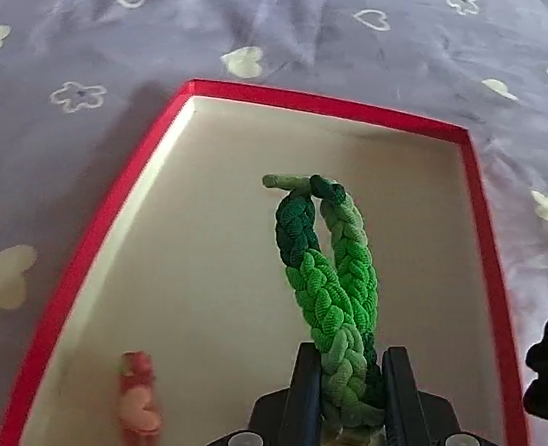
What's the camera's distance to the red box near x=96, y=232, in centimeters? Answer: ~21.9 cm
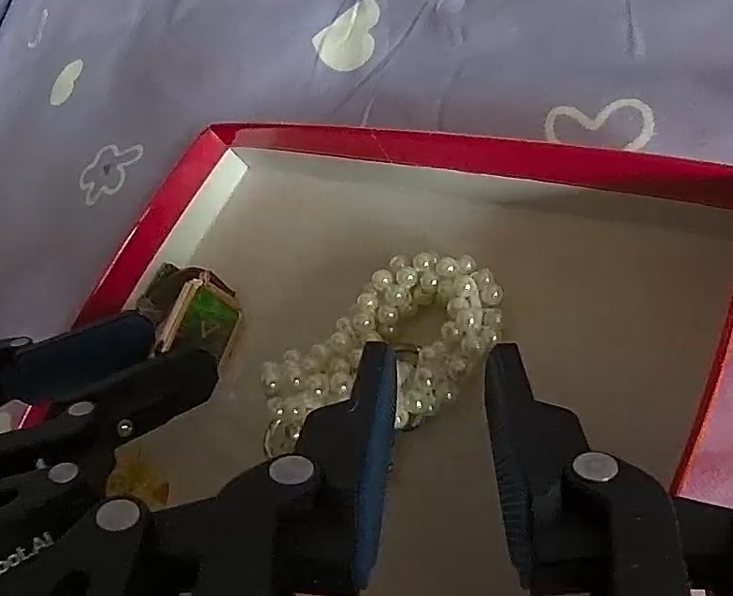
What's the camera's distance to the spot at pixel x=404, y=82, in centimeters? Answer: ~21.3 cm
